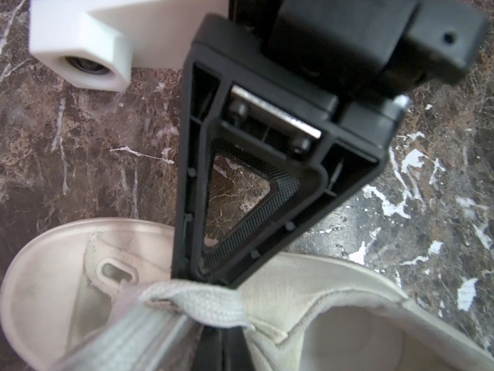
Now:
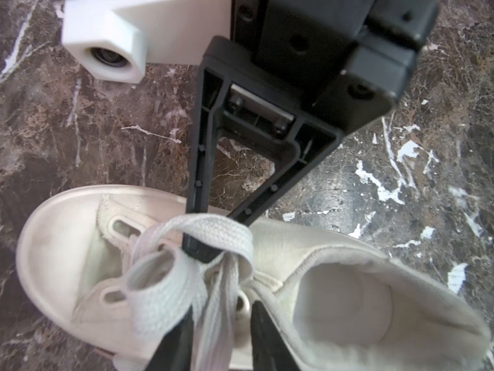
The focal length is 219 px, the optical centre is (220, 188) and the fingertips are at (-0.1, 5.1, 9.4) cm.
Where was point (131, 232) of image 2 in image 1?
[121, 276]
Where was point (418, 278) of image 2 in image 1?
[435, 327]
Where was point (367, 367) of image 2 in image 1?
out of view
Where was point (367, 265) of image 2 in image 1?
[378, 308]
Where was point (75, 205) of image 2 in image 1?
[61, 249]
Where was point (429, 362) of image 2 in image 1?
out of view
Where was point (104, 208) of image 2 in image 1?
[92, 250]
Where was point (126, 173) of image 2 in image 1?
[117, 199]
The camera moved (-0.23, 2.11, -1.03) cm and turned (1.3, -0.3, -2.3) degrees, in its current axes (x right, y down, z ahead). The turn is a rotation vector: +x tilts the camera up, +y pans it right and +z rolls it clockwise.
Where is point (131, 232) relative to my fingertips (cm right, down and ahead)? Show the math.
Same point in image 1: (121, 276)
Lens distortion: small
With the camera's turn undone = (121, 276) rotated by (-1.3, 0.3, 2.3) degrees = (118, 278)
Parallax in y = 278 − 232 = 46 px
Pixels from centre = 278 − 188 = 90 px
Depth = (focal length × move down − pixels from centre × move ahead) ÷ parallax = (219 × 2.11 − 90 × (-1.03)) ÷ 46 = (462.09 − (-92.7)) ÷ 46 = 554.79 ÷ 46 = 12.1 cm
Right of the camera ≈ -5.0 cm
Down from the camera ≈ 2.3 cm
From the fingertips = (right, down, depth) − fingertips = (-5.0, 2.3, 12.1) − (-0.1, 5.1, 9.4) = (-4.9, -2.8, 2.7) cm
Would closing now pinch that exact spot? no
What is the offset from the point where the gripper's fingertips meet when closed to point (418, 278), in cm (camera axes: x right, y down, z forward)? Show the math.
Same point in image 1: (435, 327)
Lens distortion: small
With the camera's turn undone = (435, 327) rotated by (-1.3, 0.3, 2.3) degrees = (435, 344)
Parallax in y = 344 − 278 = 66 px
Pixels from centre = 344 − 188 = 156 px
Depth = (focal length × move down − pixels from centre × move ahead) ÷ parallax = (219 × 2.11 − 156 × (-1.03)) ÷ 66 = (462.09 − (-160.68)) ÷ 66 = 622.77 ÷ 66 = 9.4 cm
Right of the camera ≈ 8.6 cm
Down from the camera ≈ 3.6 cm
From the fingertips = (right, down, depth) − fingertips = (8.6, 3.6, 9.4) − (-0.1, 5.1, 9.4) = (8.7, -1.5, 0.0) cm
Would closing now pinch that exact spot? no
